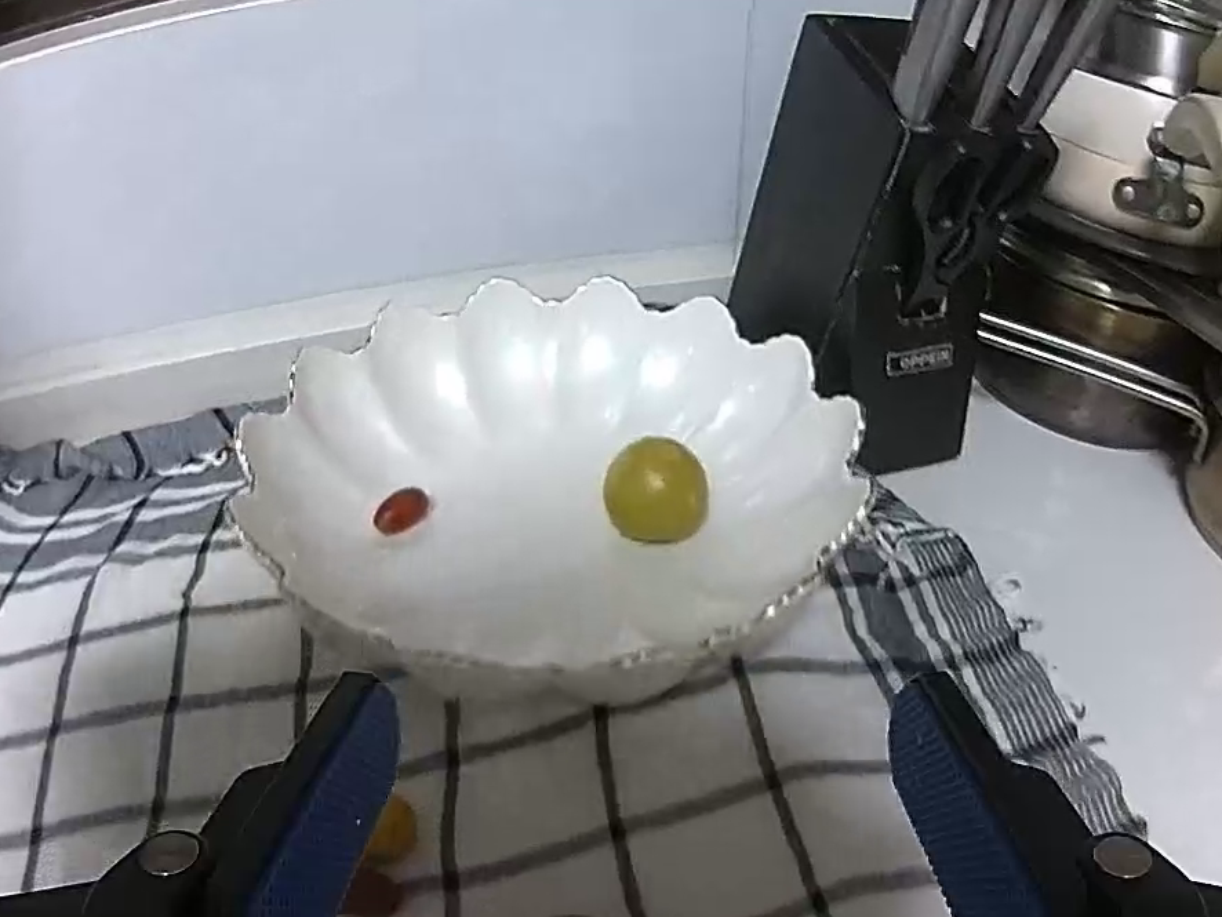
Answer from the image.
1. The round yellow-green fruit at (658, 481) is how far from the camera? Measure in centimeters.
37.8 cm
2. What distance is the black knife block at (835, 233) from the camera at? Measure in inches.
15.7 in
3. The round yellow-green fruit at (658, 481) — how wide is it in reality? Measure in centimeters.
4.7 cm
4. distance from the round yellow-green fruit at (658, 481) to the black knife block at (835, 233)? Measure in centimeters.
14.9 cm
